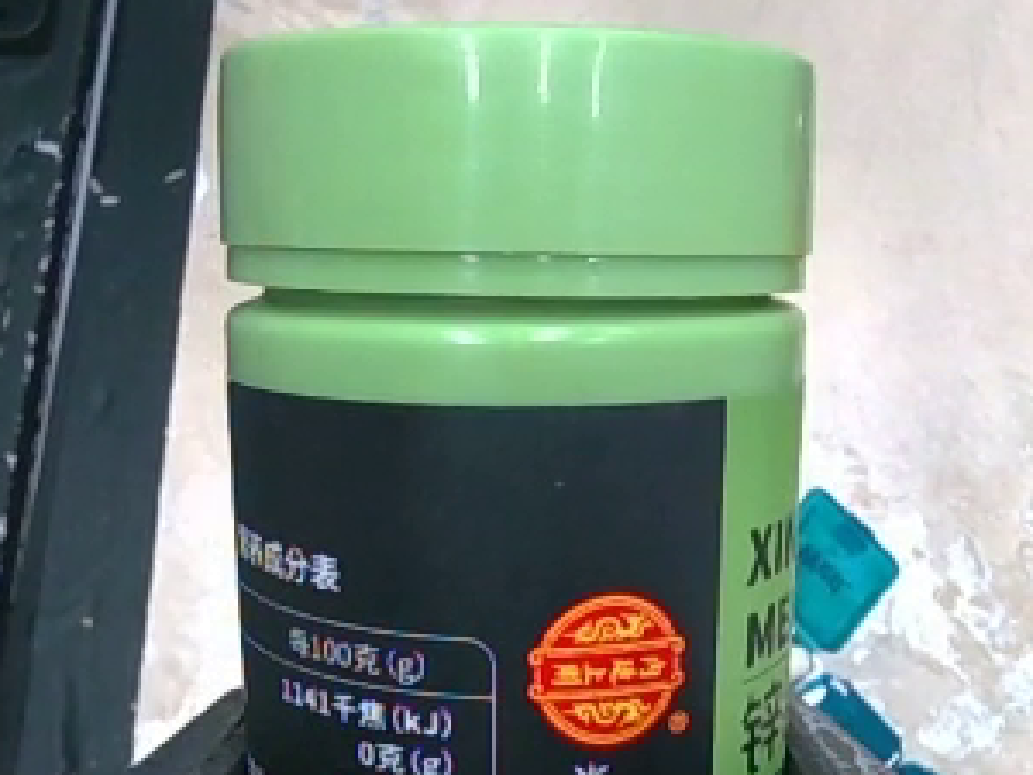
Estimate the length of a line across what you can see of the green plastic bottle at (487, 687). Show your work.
Real size ≈ 4.4 cm
Opposite edges: (249, 687), (783, 687)
Size in pixels = 783 - 249 = 534 px
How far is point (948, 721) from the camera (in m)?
0.346
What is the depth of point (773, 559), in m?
0.111
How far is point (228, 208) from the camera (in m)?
0.106
